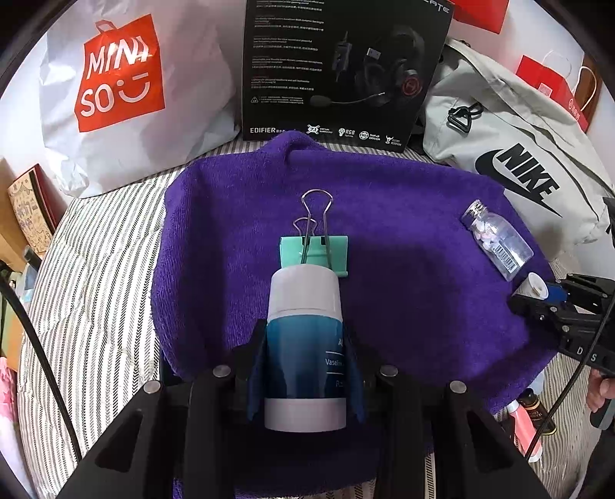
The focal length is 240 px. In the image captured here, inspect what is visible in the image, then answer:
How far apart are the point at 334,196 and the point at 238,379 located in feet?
0.519

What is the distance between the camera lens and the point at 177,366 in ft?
0.271

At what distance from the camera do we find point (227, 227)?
159 millimetres

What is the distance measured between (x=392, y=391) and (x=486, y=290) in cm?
15.9

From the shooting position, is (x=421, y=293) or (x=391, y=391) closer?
(x=391, y=391)

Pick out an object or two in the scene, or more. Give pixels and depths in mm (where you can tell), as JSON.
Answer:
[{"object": "blue-and-white Vaseline bottle", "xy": [304, 345], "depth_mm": 90}, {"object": "Miniso bag", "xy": [126, 83]}, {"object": "teal binder clip", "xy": [314, 257], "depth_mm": 139}, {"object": "pill bottle", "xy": [496, 239], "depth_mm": 164}, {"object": "grey Nike bag", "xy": [514, 153]}, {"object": "black headset box", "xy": [338, 72], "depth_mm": 178}]

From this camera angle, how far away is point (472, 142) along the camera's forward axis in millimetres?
209

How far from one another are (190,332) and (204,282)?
1.39 inches

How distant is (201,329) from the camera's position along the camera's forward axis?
0.110 metres

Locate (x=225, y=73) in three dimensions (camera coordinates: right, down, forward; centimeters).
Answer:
(-7.6, -18.6, 16.1)

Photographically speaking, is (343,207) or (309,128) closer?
(343,207)

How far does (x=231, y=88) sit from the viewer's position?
185 mm

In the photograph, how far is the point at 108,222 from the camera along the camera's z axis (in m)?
0.162

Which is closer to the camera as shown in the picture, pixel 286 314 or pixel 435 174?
pixel 286 314

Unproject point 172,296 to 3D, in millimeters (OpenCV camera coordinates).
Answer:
(-63, 14, 100)

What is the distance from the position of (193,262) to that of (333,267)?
0.273 ft

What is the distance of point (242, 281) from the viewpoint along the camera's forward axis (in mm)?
142

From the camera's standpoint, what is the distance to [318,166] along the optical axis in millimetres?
177
